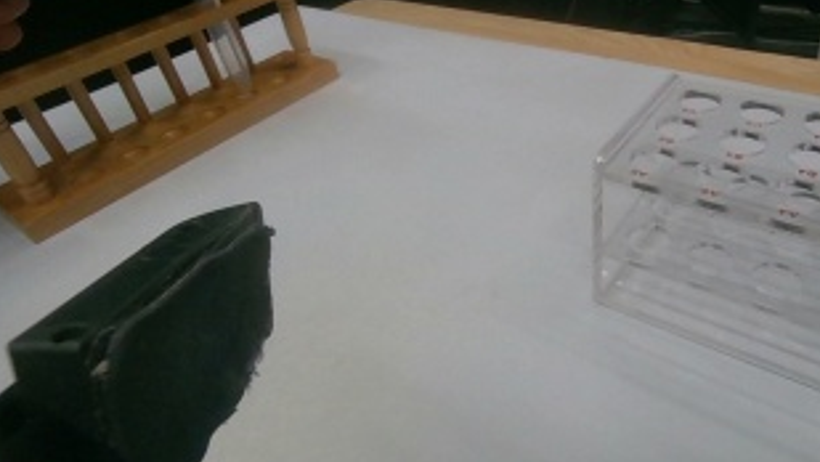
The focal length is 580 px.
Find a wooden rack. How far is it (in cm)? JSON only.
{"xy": [59, 189], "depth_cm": 35.5}
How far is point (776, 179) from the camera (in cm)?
19.3
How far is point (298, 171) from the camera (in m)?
0.368
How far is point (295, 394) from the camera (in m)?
0.230
